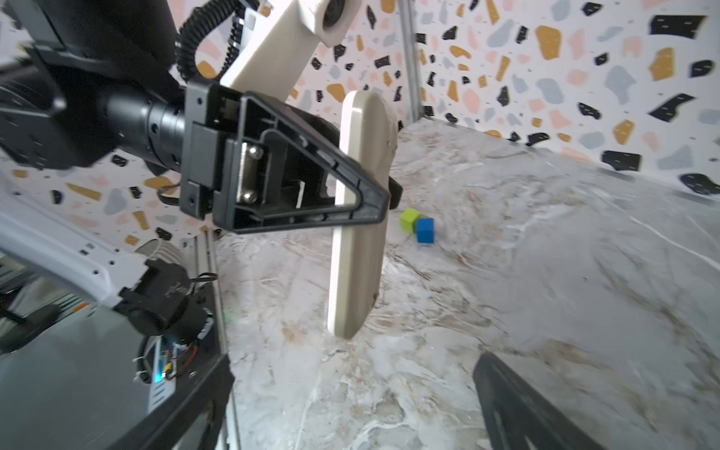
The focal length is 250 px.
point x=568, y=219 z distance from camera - 41.2 cm
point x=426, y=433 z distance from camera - 27.8 cm
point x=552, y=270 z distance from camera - 36.1 cm
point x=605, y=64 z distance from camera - 42.0 cm
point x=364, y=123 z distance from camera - 12.2 cm
